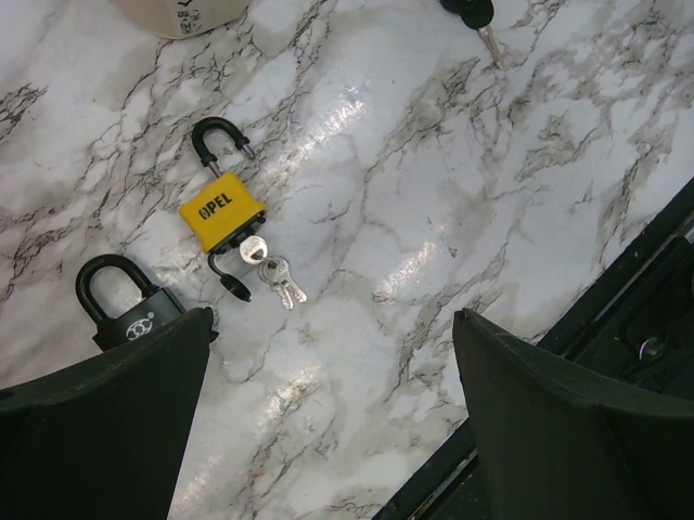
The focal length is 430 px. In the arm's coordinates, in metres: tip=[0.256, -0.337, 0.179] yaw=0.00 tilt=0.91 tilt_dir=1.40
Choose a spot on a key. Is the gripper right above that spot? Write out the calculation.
Key: at (254, 248)
Going straight down, the gripper lands at: (292, 294)
Gap right in the image ≈ -0.026 m
Gap up in the image ≈ 0.032 m
Image right, in the arm's axes = (cos(yaw), sin(yaw)) = (cos(0.00), sin(0.00)) = (1.000, 0.000)
Image up, in the arm's axes = (-sin(yaw), cos(yaw)) = (0.000, 1.000)
Move = gap right * image right + gap up * image up = -0.026 * (1.000, 0.000) + 0.032 * (0.000, 1.000) = (-0.026, 0.032) m
Goal = tip + move = (0.256, -0.337) + (-0.026, 0.032) = (0.230, -0.305) m
Distance to move = sqrt((-0.026)^2 + 0.032^2) = 0.041 m
Lined up (within 0.02 m)? 0.041 >= 0.02, so no
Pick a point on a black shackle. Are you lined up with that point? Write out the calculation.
Black shackle: at (106, 260)
Going straight down, the gripper lands at: (292, 294)
Gap right in the image ≈ -0.119 m
Gap up in the image ≈ 0.023 m
Image right, in the arm's axes = (cos(yaw), sin(yaw)) = (cos(0.00), sin(0.00)) = (1.000, 0.000)
Image up, in the arm's axes = (-sin(yaw), cos(yaw)) = (0.000, 1.000)
Move = gap right * image right + gap up * image up = -0.119 * (1.000, 0.000) + 0.023 * (0.000, 1.000) = (-0.119, 0.023) m
Goal = tip + move = (0.256, -0.337) + (-0.119, 0.023) = (0.137, -0.314) m
Distance to move = sqrt((-0.119)^2 + 0.023^2) = 0.121 m
Lined up (within 0.02 m)? 0.121 >= 0.02, so no
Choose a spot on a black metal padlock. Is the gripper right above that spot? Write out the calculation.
Black metal padlock: at (159, 308)
Going straight down, the gripper lands at: (292, 294)
Gap right in the image ≈ -0.085 m
Gap up in the image ≈ -0.007 m
Image right, in the arm's axes = (cos(yaw), sin(yaw)) = (cos(0.00), sin(0.00)) = (1.000, 0.000)
Image up, in the arm's axes = (-sin(yaw), cos(yaw)) = (0.000, 1.000)
Move = gap right * image right + gap up * image up = -0.085 * (1.000, 0.000) + (-0.007) * (0.000, 1.000) = (-0.085, -0.007) m
Goal = tip + move = (0.256, -0.337) + (-0.085, -0.007) = (0.171, -0.344) m
Distance to move = sqrt((-0.085)^2 + (-0.007)^2) = 0.085 m
Lined up (within 0.02 m)? 0.085 >= 0.02, so no
